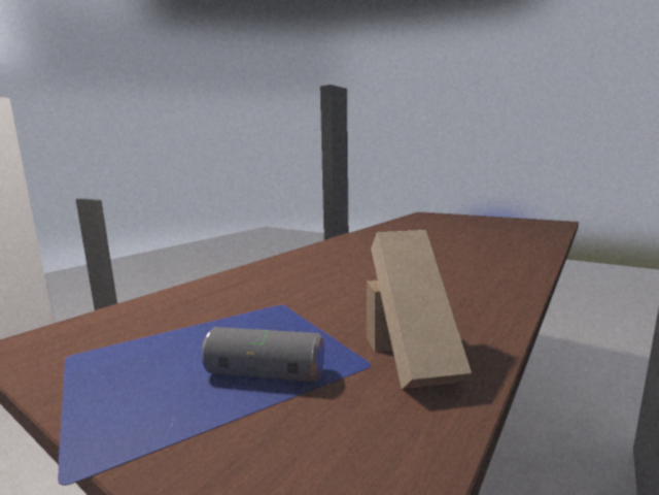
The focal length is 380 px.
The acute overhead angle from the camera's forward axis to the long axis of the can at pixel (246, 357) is 79 deg.
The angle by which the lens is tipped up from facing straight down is 77 deg.
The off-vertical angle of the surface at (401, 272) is 46 deg.
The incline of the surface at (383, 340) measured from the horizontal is 90 deg.
